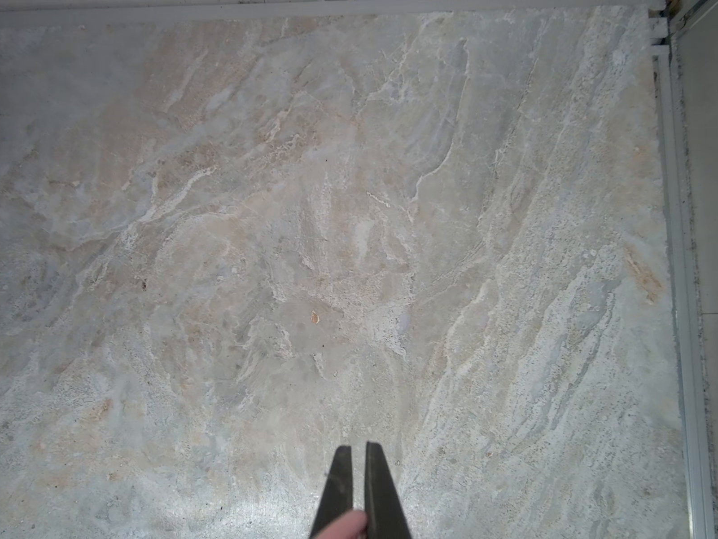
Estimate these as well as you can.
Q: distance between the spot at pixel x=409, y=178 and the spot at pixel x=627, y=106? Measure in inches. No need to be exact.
9 inches
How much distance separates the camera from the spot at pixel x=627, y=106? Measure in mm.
313 millimeters
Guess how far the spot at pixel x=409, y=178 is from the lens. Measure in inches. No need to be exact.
12 inches
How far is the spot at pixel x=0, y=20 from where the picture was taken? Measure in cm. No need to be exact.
36 centimeters
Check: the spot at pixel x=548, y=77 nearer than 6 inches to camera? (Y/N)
N
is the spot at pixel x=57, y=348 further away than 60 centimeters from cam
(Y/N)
N
